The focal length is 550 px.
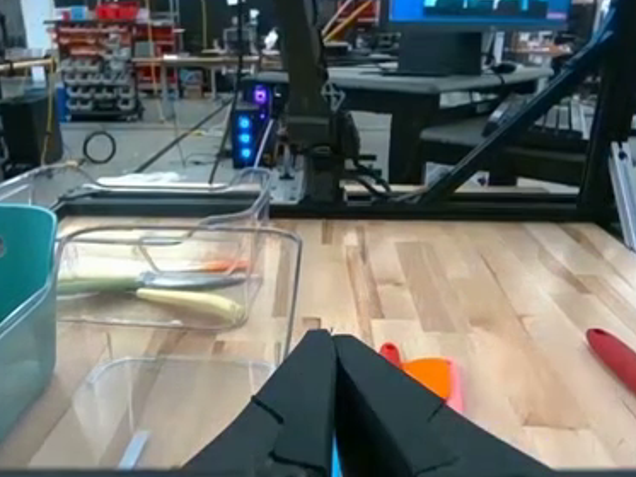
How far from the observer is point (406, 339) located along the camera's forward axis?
0.471 m

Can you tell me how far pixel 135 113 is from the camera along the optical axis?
14.639 feet

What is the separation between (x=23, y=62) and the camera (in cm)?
349.6

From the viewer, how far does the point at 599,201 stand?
29.44 inches

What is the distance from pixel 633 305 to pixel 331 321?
0.282 meters

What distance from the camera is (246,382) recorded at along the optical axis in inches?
15.96

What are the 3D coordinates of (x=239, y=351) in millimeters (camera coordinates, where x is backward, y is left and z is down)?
(-443, 64, 92)

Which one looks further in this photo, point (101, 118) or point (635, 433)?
point (101, 118)

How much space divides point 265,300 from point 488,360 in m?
0.203

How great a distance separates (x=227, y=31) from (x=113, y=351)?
14.032 ft

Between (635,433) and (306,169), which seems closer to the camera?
(635,433)

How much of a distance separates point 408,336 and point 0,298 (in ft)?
1.073

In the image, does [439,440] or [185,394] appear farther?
[185,394]

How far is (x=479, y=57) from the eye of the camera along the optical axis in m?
1.185

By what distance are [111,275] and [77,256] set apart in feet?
0.215

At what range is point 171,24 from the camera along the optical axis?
4.301 meters

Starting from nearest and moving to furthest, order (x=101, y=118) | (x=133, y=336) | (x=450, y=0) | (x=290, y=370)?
(x=290, y=370) < (x=133, y=336) < (x=450, y=0) < (x=101, y=118)

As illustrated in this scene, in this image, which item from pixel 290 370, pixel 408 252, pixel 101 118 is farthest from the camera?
pixel 101 118

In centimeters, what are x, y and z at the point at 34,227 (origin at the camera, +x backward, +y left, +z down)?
(-38.1, 20.2, -0.8)

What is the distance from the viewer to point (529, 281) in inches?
22.38

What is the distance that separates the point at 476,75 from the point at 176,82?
372.3cm

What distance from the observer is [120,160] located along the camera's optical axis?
3.511m

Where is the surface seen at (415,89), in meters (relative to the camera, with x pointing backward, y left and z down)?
(-1.036, -0.176, -0.272)
